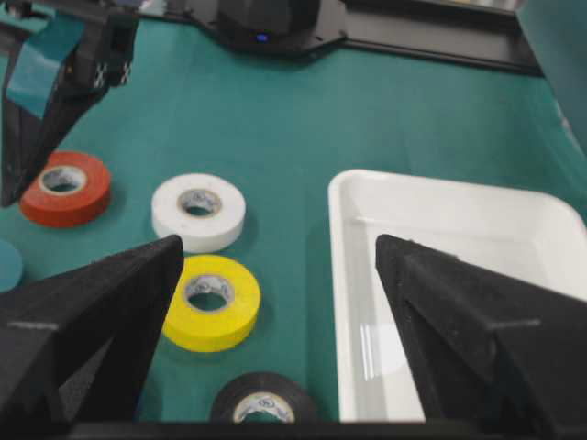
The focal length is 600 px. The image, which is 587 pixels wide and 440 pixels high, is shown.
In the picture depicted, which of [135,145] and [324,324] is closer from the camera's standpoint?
[324,324]

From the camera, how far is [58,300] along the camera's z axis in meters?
0.102

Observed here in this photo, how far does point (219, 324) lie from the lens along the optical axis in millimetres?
399

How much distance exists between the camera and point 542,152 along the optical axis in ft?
2.129

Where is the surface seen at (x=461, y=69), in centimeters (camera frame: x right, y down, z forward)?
(22.0, -20.3, 76.0)

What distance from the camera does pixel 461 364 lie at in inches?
4.76

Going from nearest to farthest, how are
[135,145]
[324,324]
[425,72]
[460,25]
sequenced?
[324,324] < [135,145] < [425,72] < [460,25]

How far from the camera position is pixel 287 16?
26.77 inches

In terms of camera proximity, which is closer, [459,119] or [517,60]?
[459,119]

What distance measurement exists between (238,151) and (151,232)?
133mm

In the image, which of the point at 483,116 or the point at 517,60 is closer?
the point at 483,116

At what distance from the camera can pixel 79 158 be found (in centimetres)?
49.4

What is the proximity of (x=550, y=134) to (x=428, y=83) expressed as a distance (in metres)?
0.152

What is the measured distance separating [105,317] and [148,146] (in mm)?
460

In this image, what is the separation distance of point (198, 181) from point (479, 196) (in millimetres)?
241

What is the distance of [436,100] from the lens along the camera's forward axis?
692 millimetres

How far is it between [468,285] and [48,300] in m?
0.073

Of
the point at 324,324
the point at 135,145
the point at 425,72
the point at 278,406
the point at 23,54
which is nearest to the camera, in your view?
the point at 23,54

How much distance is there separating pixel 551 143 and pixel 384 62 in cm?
21.9

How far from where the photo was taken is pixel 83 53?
13.74 inches

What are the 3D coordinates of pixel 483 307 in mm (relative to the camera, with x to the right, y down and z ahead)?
(31, 13, 95)

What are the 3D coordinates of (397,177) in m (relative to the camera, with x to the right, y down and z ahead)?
(0.091, -0.043, 0.505)

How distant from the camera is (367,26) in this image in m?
0.787
